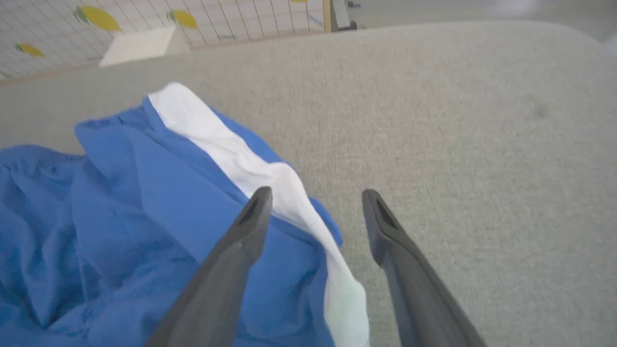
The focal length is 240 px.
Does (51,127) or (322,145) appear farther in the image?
(51,127)

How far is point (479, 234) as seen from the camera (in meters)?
0.152

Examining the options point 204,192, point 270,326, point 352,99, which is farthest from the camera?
point 352,99

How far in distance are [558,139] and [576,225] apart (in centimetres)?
7.1

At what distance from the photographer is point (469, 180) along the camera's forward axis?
6.67 inches

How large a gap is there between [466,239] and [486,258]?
0.050 ft

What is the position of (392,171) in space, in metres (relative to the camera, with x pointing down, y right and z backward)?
(0.000, 0.062, -0.176)

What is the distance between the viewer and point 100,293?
0.492 feet

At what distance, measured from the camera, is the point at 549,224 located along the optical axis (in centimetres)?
15.2

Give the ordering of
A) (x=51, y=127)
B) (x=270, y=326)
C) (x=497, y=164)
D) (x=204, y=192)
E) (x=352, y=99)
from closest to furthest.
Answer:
(x=270, y=326)
(x=204, y=192)
(x=497, y=164)
(x=352, y=99)
(x=51, y=127)

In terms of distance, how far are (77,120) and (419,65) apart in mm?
357

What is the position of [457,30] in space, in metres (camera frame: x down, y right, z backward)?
(-0.158, 0.166, -0.261)

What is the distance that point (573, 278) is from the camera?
0.138m

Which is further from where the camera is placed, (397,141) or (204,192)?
(397,141)

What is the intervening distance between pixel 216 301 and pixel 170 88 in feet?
0.640

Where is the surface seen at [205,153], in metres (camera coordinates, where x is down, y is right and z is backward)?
(-0.013, -0.071, -0.164)

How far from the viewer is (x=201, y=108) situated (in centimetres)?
19.2

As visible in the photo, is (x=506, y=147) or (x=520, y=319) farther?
(x=506, y=147)

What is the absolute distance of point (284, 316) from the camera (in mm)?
123

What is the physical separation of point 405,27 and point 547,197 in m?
0.228

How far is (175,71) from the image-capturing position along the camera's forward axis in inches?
10.67

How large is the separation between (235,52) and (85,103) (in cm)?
17.9

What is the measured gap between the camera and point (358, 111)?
0.208 metres
